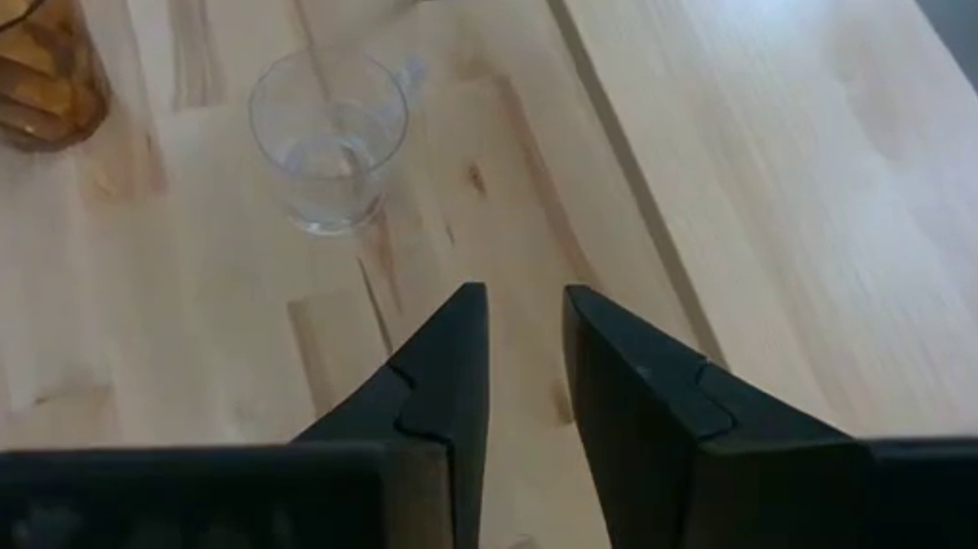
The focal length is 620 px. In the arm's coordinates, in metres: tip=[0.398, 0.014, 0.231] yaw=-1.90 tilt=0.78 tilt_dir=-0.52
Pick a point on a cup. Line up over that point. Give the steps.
Cup: pixel (328, 98)
Spot straight below the gripper: (416, 420)
Gap right in the picture ~ -0.064 m
Gap up in the picture ~ 0.190 m
Picture right, in the arm's axes = (cos(yaw), sin(yaw)) = (cos(-1.90), sin(-1.90)) = (-0.323, -0.946)
Picture up, in the arm's axes = (-sin(yaw), cos(yaw)) = (0.946, -0.323)
Move = gap right * picture right + gap up * picture up = -0.064 * (-0.323, -0.946) + 0.190 * (0.946, -0.323) = (0.200, -0.001) m
Target = tip + move = (0.398, 0.014) + (0.200, -0.001) = (0.598, 0.013) m
Length of the move = sqrt(0.200**2 + (-0.001)**2) = 0.200 m
Lined up before moving (within 0.02 m)? 0.200 >= 0.02, so no
